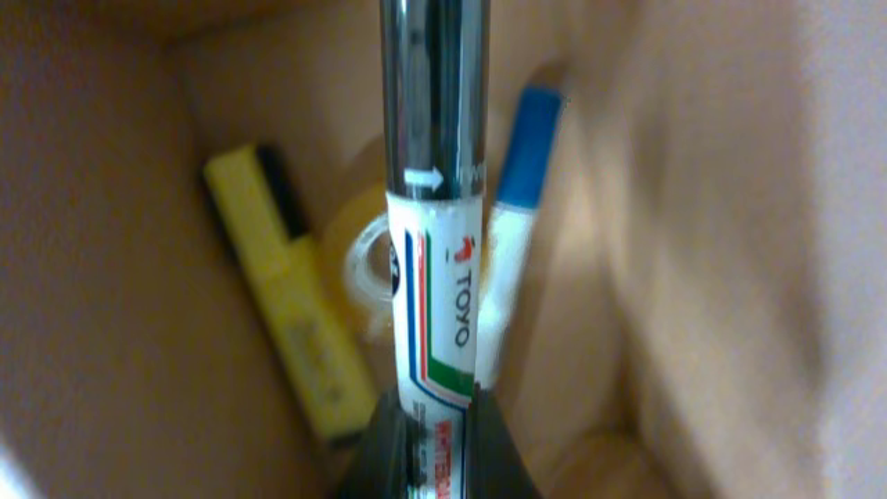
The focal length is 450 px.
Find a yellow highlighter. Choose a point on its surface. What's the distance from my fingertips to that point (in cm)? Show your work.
Where the fingertips would meet: pixel (438, 413), depth ≈ 9.5 cm
Yellow highlighter: pixel (275, 250), depth ≈ 15.1 cm
Ahead = object depth - fingertip depth = 15.1 - 9.5 = 5.6 cm
Right of the fingertips ≈ -5.5 cm
Down from the fingertips ≈ -3.4 cm
Total distance = √(ahead² + right² + down²) = √(5.6² + (-5.5)² + (-3.4)²) = 8.6 cm
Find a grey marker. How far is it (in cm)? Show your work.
Position in the image: (435, 29)
Opposite edges: (385, 100), (485, 100)
Size in pixels = 485 - 385 = 100 px
Physical size ≈ 1.4 cm
Distance = focal length × physical size / size in pixels = 450 × 1.4 / 100 = 6.3 cm
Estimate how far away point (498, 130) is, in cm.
15.8
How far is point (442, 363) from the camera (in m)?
0.076
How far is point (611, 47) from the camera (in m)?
0.151
